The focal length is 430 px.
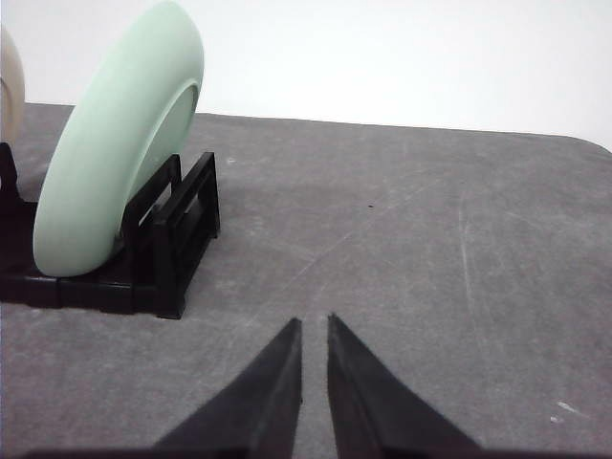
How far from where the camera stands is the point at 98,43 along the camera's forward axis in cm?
65.8

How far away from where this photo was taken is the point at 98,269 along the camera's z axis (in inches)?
11.68

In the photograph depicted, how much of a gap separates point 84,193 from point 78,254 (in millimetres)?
46

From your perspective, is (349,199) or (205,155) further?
(349,199)

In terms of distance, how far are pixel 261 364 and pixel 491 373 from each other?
226 mm

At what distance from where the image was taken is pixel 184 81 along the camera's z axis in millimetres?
269

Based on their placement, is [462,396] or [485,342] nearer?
[462,396]

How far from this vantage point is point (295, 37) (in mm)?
645

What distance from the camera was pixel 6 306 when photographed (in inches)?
11.84

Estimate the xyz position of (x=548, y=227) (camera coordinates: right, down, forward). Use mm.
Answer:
(237, -1, 441)

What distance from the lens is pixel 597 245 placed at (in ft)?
1.359

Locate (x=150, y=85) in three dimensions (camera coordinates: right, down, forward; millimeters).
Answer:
(-86, -75, 228)

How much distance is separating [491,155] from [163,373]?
0.521m

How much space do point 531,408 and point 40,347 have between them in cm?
29.9

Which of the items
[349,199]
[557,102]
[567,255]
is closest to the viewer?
[567,255]

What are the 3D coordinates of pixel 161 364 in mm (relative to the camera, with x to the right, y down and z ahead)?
(-93, 83, 265)

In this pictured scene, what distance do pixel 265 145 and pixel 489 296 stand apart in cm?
36.6

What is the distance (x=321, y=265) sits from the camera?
1.188 ft

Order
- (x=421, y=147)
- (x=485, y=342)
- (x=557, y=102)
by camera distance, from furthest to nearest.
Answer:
(x=557, y=102)
(x=421, y=147)
(x=485, y=342)

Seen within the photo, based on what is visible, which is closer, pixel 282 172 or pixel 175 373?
pixel 175 373

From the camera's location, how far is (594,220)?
0.459 m

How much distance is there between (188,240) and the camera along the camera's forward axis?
0.321 m

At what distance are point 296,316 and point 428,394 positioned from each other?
10.1cm
